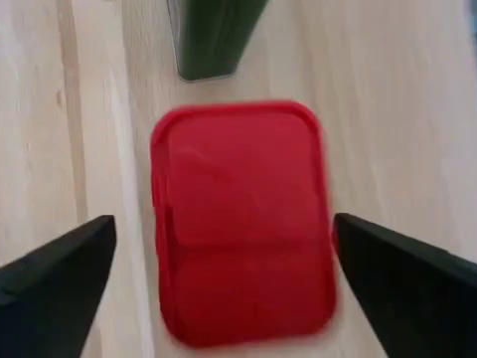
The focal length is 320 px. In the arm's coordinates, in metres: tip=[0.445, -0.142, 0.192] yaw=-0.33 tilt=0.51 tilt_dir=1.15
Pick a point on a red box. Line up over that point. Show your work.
Red box: at (240, 219)
Going straight down, the gripper lands at: (225, 232)
Gap right in the picture ≈ 0.000 m
Gap up in the picture ≈ 0.003 m
Picture right, in the arm's axes = (cos(yaw), sin(yaw)) = (cos(-0.33), sin(-0.33)) = (0.946, -0.324)
Picture up, in the arm's axes = (-sin(yaw), cos(yaw)) = (0.324, 0.946)
Move = gap right × picture right + gap up × picture up = 0.000 × (0.946, -0.324) + 0.003 × (0.324, 0.946) = (0.001, 0.003) m
New position = tip + move = (0.445, -0.142) + (0.001, 0.003) = (0.446, -0.139) m
Length of the move = √(0.001² + 0.003²) = 0.003 m
Already lined up (within 0.02 m)? 0.003 < 0.02, so yes
